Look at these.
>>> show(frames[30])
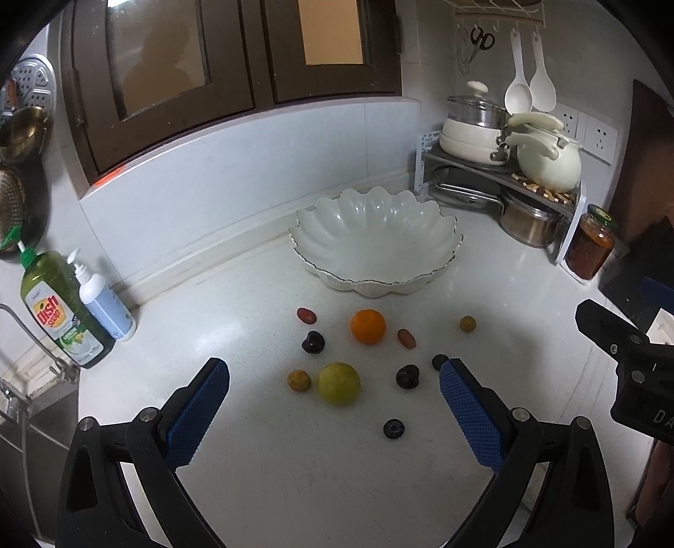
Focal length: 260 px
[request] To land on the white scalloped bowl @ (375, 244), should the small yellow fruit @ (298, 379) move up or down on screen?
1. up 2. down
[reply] 1
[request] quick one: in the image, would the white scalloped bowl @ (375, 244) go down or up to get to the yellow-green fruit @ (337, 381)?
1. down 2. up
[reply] 1
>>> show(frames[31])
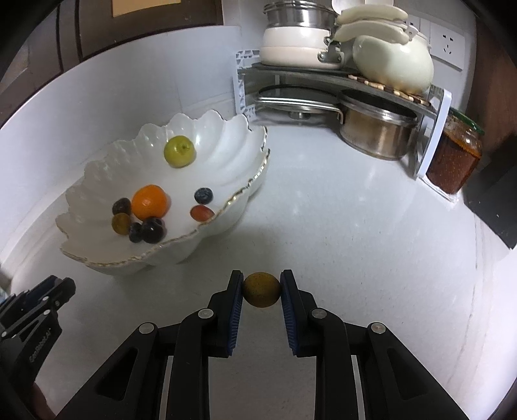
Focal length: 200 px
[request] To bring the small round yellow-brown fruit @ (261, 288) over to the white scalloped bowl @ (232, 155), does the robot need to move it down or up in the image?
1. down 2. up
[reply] 2
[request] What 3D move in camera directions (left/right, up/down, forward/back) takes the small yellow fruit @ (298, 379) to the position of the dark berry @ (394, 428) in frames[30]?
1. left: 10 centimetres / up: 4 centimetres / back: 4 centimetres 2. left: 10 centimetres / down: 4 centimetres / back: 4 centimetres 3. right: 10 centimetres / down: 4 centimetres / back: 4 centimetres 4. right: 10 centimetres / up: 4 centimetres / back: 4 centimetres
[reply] 3
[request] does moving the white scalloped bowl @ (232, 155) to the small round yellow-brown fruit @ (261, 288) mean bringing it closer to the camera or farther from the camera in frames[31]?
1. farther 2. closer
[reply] 2
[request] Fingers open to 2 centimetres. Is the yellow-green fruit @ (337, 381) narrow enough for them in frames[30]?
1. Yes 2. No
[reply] 2
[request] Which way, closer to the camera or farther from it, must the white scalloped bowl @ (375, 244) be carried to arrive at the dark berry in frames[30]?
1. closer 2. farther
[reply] 1
